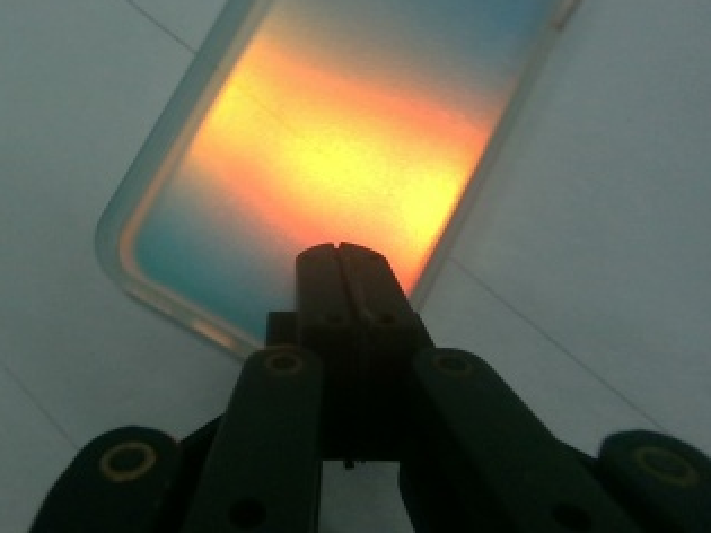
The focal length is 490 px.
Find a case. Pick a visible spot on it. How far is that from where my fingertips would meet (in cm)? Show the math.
Where the fingertips would meet: at (331, 290), depth ≈ 11.2 cm
Case: at (323, 150), depth ≈ 12.1 cm
Ahead = object depth - fingertip depth = 12.1 - 11.2 = 0.9 cm
Right of the fingertips ≈ -0.1 cm
Down from the fingertips ≈ -3.4 cm
Distance = √(ahead² + right² + down²) = √(0.9² + (-0.1)² + (-3.4)²) = 3.5 cm
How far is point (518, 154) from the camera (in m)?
0.114
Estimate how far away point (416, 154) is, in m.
0.117
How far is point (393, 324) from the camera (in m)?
0.076
